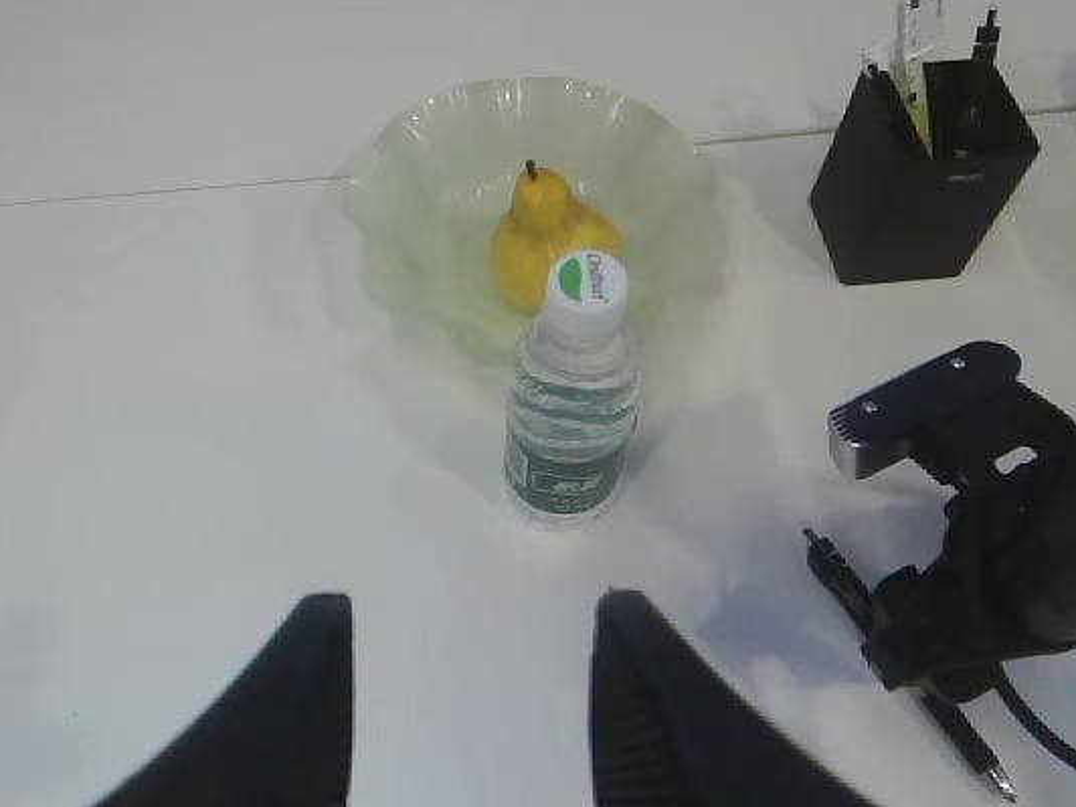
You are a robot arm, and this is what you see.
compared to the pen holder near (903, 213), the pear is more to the left in this shot.
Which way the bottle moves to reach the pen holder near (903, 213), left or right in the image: right.
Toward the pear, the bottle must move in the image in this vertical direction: up.
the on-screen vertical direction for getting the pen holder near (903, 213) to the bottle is down
